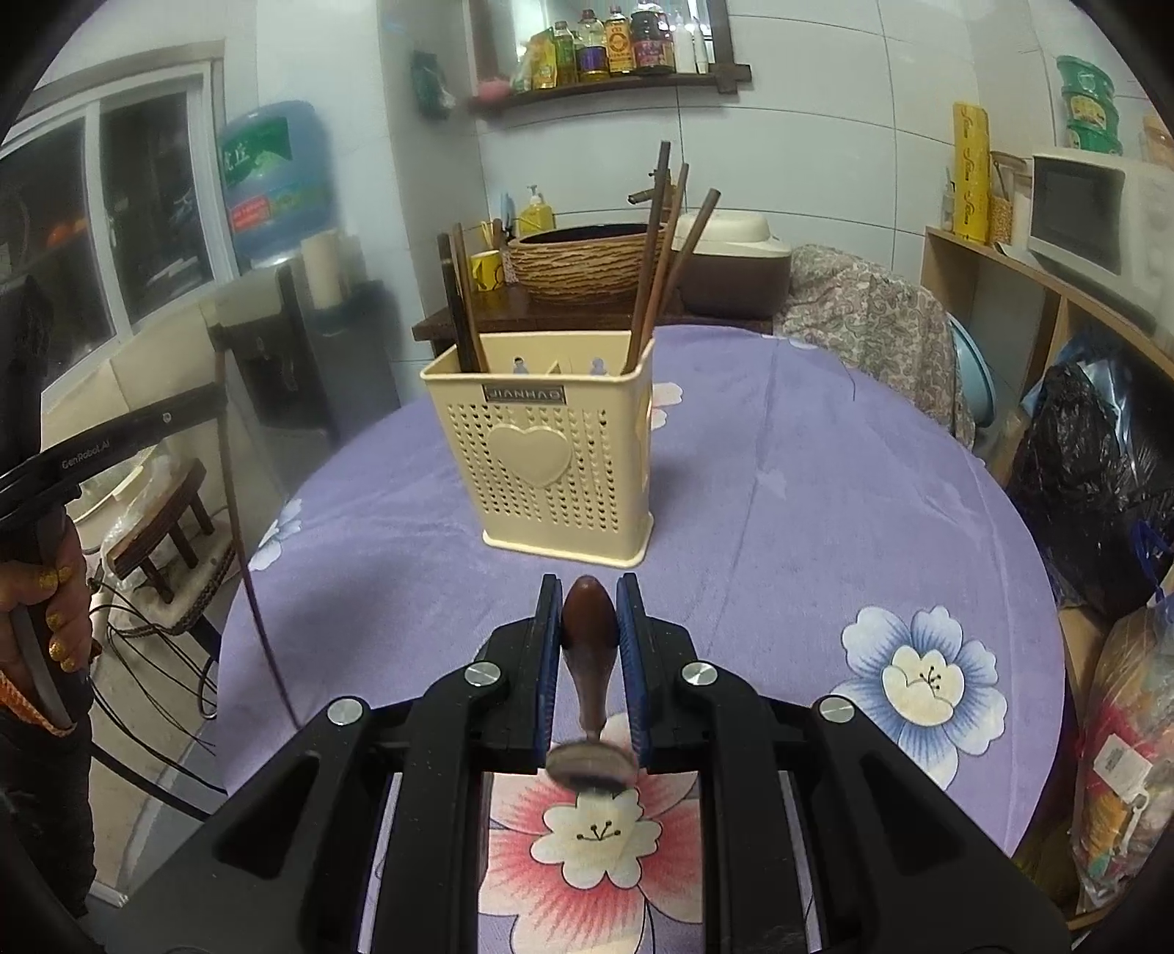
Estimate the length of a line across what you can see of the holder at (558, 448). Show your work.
True span ~ 16.7 cm
Edge pixels: (536, 554), (537, 332)
Apparent span = sqrt((537 - 536)**2 + (554 - 332)**2) = 222 px
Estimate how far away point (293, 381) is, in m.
0.905
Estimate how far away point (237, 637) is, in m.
0.288
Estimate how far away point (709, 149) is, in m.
0.925
